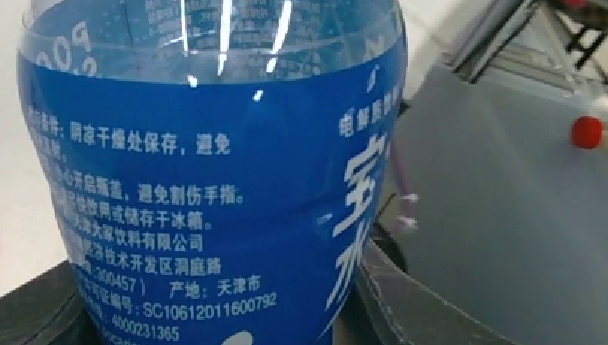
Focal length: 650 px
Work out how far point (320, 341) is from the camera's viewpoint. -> 0.100 m
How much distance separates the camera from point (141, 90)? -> 0.070 m
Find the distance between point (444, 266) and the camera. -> 0.604 m
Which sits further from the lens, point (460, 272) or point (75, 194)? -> point (460, 272)
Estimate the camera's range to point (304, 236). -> 0.084 m
